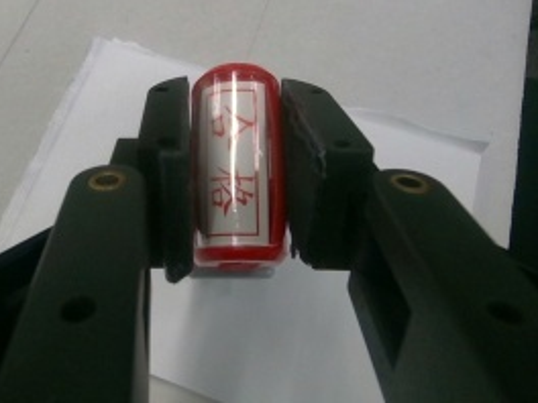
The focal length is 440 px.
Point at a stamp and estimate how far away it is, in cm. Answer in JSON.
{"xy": [237, 163], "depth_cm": 10.2}
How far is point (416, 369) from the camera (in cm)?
6.1
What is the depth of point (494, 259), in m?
0.061
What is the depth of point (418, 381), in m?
0.061
